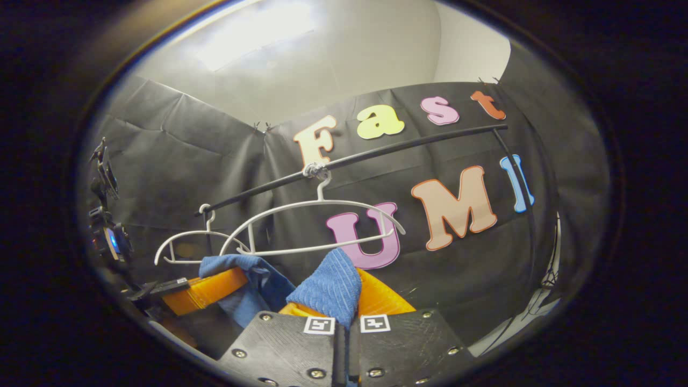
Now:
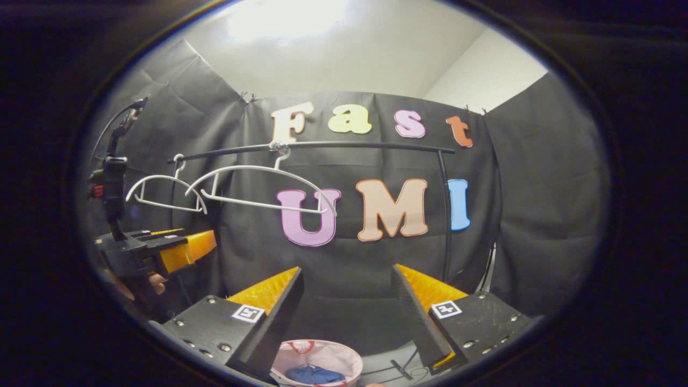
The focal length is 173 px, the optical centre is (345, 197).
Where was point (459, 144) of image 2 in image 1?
[494, 118]
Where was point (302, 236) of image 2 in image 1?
[364, 260]
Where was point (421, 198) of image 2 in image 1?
[482, 187]
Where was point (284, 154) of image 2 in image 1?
[325, 179]
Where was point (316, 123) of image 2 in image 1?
[344, 136]
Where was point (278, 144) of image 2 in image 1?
[313, 168]
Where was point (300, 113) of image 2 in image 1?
[323, 129]
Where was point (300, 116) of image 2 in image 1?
[325, 132]
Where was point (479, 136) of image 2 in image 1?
[506, 105]
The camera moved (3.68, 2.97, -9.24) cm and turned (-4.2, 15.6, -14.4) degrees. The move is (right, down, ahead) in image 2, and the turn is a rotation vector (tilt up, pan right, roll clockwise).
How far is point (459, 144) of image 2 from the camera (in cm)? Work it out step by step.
Match in image 1: (494, 118)
Lens distortion: too large to triangulate
Depth by eye ≈ 89.1 cm
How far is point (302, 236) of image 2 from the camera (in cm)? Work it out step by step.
Match in image 1: (364, 260)
Lens distortion: too large to triangulate
Depth by eye ≈ 75.1 cm
